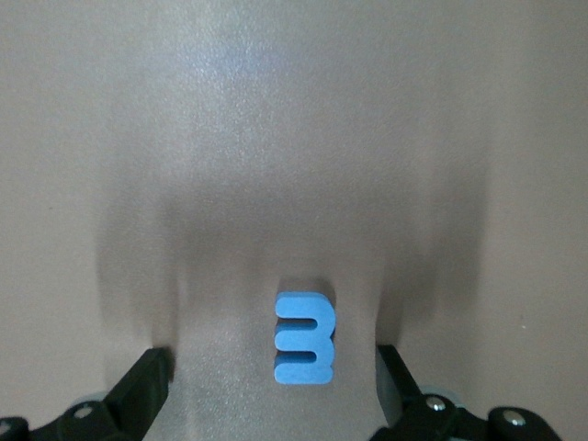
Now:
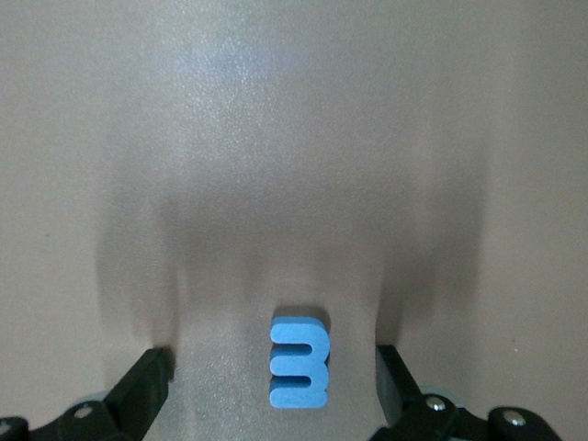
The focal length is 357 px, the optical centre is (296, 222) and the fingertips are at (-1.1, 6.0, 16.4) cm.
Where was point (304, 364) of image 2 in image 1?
[309, 339]
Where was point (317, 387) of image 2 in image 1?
[322, 362]
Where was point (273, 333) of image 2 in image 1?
[278, 307]
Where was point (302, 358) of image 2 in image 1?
[308, 333]
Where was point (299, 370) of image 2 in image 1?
[305, 345]
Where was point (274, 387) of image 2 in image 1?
[279, 362]
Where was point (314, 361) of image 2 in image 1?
[320, 336]
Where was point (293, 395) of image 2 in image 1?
[298, 371]
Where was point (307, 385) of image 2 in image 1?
[312, 360]
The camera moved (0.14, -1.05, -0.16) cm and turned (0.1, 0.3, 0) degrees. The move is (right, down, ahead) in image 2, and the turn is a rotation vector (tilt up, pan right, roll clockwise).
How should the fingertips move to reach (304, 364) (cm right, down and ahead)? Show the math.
Same point in image 1: (309, 339)
Lens distortion: small
Without the rotation = (309, 339) rotated by (-0.1, -0.3, 0) degrees = (307, 340)
Shift in y = 340 - 364 = -24 px
Pixels from centre = 340 - 222 = 118 px
Depth = (focal length * move down - pixels from centre * move ahead) / shift = (357 * (-1.05) - 118 * (-0.16)) / (-24) = (-374.85 - (-18.88)) / (-24) = -355.97 / (-24) = 14.8 cm
Right of the camera = (x - centre x) * depth / focal length = (304 - 296) * 14.8 / 357 = 0.3 cm
Down from the camera = (y - centre y) * depth / focal length = (364 - 222) * 14.8 / 357 = 5.9 cm
Offset = (right, down, depth) - fingertips = (0.3, 5.9, 14.8) - (-1.1, 6.0, 16.4) = (1.4, -0.1, -1.6) cm
Would closing now pinch that exact spot? yes
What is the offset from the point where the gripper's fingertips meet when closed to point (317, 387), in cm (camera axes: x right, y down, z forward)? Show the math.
Same point in image 1: (322, 362)
Lens distortion: small
Without the rotation = (322, 362) rotated by (-0.1, -0.3, 0) degrees = (320, 363)
Shift in y = 363 - 387 = -24 px
Pixels from centre = 363 - 222 = 141 px
Depth = (focal length * move down - pixels from centre * move ahead) / shift = (357 * (-1.05) - 141 * (-0.16)) / (-24) = (-374.85 - (-22.56)) / (-24) = -352.29 / (-24) = 14.7 cm
Right of the camera = (x - centre x) * depth / focal length = (317 - 296) * 14.7 / 357 = 0.9 cm
Down from the camera = (y - centre y) * depth / focal length = (387 - 222) * 14.7 / 357 = 6.8 cm
Offset = (right, down, depth) - fingertips = (0.9, 6.8, 14.7) - (-1.1, 6.0, 16.4) = (2.0, 0.8, -1.7) cm
Would closing now pinch that exact spot? yes
